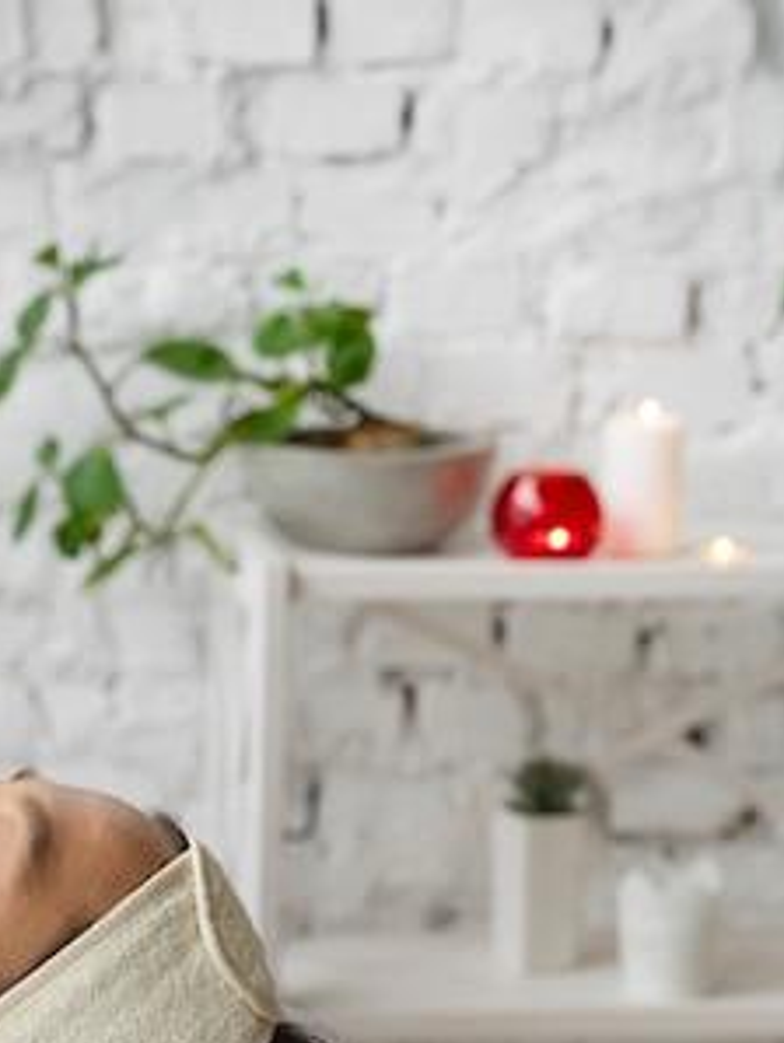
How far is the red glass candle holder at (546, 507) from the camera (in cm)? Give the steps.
Edge pixels: (489, 512), (603, 512)
Physical span ≈ 11.8 cm
Span in pixels = 603 - 489 = 114 px
Focal length ≈ 2680 px
Distance = focal length × physical span / span in pixels = 2680 × 11.8 / 114 = 277.4 cm
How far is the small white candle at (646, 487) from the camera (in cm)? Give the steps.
Edge pixels: (641, 400), (641, 557)
Physical span ≈ 16.4 cm
Span in pixels = 557 - 400 = 157 px
Distance = focal length × physical span / span in pixels = 2680 × 16.4 / 157 = 279.9 cm
